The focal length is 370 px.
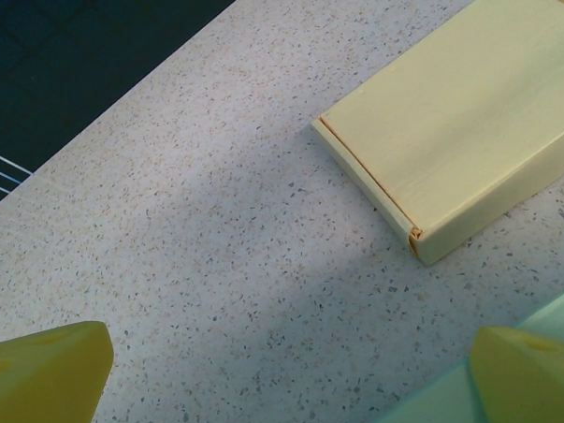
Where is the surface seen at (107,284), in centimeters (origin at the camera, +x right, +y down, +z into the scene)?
(-14.9, 6.2, 30.9)

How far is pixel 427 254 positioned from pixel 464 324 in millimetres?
41

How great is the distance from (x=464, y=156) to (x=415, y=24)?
158 millimetres

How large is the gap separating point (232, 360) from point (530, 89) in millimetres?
231

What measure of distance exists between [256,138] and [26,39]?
0.249 meters

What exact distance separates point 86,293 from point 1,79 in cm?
23.4

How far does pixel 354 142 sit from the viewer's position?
0.215m

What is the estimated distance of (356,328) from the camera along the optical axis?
0.693 feet

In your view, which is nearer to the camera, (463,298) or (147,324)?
(463,298)

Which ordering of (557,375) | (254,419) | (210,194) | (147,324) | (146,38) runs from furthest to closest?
(146,38) > (210,194) > (147,324) > (254,419) > (557,375)

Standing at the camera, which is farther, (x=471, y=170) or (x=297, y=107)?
(x=297, y=107)

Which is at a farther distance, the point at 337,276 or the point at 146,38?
the point at 146,38

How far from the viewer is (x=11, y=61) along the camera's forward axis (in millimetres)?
352

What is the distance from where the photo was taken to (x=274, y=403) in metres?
0.213

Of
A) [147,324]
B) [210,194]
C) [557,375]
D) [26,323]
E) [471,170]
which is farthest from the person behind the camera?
[26,323]

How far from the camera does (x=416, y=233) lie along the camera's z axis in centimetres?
18.0

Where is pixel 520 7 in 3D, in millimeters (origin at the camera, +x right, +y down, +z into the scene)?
(137, -116, 205)

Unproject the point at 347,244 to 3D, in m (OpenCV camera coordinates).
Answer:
(0.042, 0.021, 0.235)

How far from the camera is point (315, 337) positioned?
21.9 centimetres

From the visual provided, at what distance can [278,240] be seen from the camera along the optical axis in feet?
0.845

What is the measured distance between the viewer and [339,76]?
0.974ft

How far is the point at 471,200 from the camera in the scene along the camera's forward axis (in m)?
0.175

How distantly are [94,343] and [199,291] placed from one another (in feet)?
0.595
